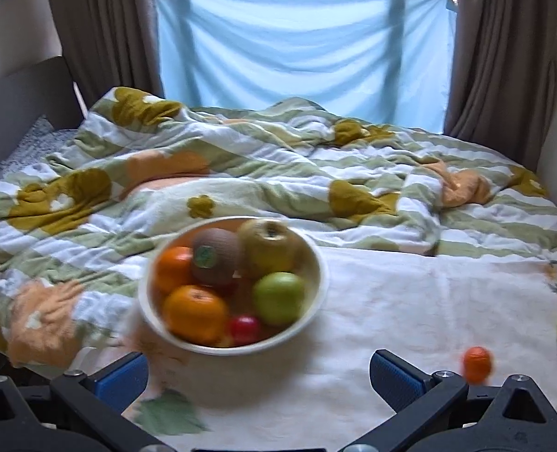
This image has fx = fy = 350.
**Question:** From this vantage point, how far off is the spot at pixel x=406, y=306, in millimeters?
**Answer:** 356 mm.

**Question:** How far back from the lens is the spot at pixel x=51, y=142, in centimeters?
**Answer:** 107.8 cm.

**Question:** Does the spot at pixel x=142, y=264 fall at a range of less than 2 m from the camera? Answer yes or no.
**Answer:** Yes.

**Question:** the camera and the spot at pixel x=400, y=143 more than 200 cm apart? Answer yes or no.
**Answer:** No.

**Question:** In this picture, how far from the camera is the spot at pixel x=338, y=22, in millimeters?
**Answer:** 1281 mm.

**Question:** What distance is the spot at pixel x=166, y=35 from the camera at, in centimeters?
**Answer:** 138.5 cm.

